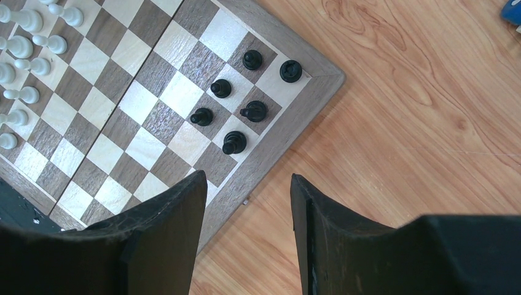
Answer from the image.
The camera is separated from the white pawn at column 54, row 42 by twenty-three centimetres.
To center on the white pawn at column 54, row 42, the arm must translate left.
